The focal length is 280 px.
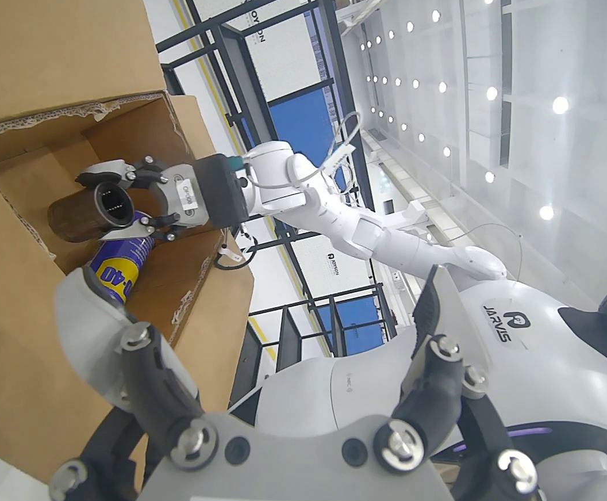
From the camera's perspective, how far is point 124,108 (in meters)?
0.344

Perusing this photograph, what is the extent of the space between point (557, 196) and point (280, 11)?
456.5cm

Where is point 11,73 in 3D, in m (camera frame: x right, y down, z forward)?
(-0.200, -0.122, 0.167)

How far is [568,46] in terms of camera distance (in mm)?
3259

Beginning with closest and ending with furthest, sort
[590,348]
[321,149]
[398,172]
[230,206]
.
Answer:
1. [230,206]
2. [590,348]
3. [321,149]
4. [398,172]

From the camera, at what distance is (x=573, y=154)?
3681 millimetres

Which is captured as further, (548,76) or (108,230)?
(548,76)

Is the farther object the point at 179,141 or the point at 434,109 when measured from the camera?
the point at 434,109

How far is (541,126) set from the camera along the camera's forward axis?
12.972 ft

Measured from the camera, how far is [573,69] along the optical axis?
332.2cm

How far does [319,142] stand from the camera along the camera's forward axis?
3.011 m

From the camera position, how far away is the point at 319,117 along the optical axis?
9.440 ft

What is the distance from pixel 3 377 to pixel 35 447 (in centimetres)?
3.8

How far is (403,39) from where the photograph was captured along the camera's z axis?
5483 millimetres

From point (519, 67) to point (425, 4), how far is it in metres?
2.100

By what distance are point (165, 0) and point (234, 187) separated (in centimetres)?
295.5

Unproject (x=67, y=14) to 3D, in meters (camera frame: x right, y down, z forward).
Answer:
(-0.203, -0.204, 0.213)

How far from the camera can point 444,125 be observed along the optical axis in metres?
5.433

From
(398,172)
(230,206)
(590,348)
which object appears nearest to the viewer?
(230,206)

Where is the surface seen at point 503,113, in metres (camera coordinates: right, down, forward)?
(3.262, -2.234, 4.423)

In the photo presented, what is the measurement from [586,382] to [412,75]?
22.291ft

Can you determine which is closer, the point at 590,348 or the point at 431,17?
the point at 590,348

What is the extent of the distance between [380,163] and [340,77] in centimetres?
608.3
